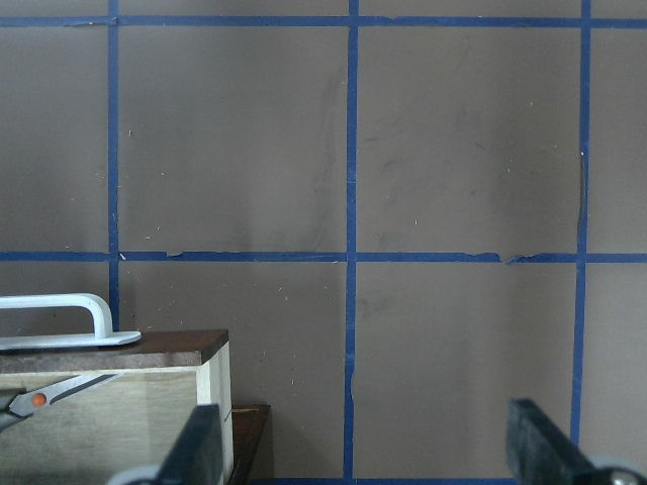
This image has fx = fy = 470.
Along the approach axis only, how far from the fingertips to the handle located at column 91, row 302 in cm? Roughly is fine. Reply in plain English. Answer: Close to 21 centimeters.
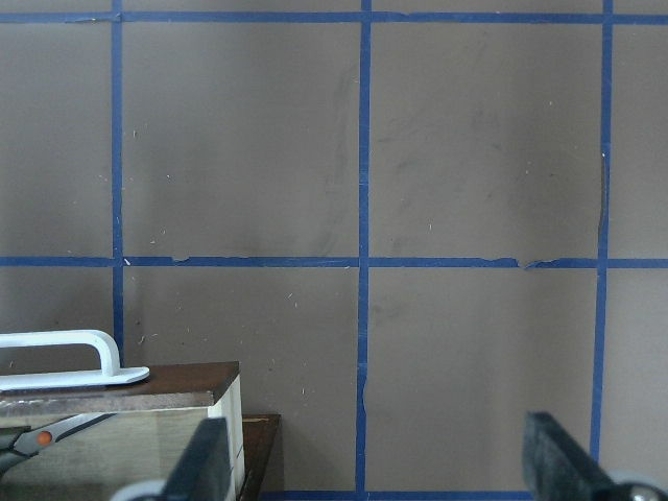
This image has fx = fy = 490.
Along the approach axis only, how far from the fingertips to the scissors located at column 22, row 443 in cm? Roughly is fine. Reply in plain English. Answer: Close to 18 centimeters.
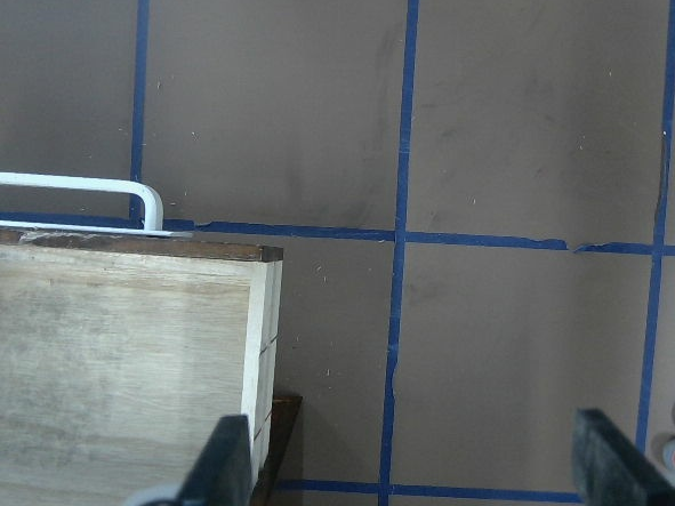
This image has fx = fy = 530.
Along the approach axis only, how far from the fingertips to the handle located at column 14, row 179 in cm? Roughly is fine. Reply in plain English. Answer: Close to 18 centimeters.
